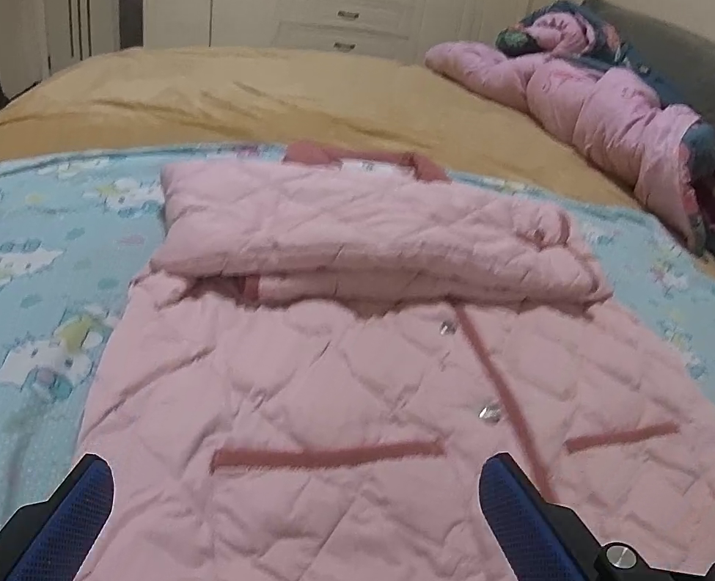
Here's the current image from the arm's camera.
Does pixel (x=316, y=314) fall at a range of less than 700 mm from the camera?
A: Yes
B: No
A
How far are pixel (x=140, y=225) and pixel (x=20, y=472) from each other?
A: 156 mm
B: 311 mm
B
Are the camera and pixel (x=20, y=472) separated by more than 100 mm?
A: Yes
B: No
A
What's the z-distance of pixel (x=140, y=225) from the camera?
A: 271 mm
B: 454 mm
B
